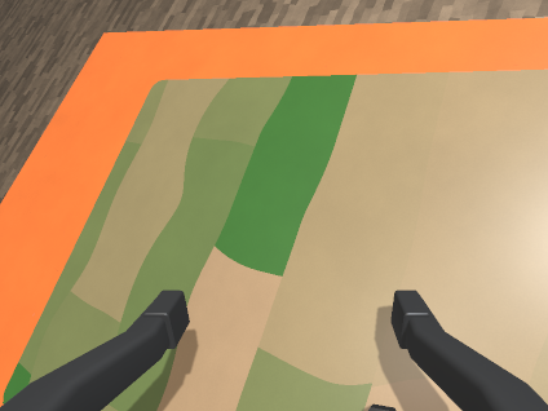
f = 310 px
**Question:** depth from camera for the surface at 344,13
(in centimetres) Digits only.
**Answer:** 121.5

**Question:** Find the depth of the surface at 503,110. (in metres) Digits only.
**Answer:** 0.150

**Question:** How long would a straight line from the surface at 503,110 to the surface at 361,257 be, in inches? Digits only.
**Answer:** 4.1

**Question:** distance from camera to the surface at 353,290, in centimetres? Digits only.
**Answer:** 14.8

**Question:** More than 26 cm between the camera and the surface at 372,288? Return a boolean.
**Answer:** False

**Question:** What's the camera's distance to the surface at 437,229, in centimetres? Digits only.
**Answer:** 14.1

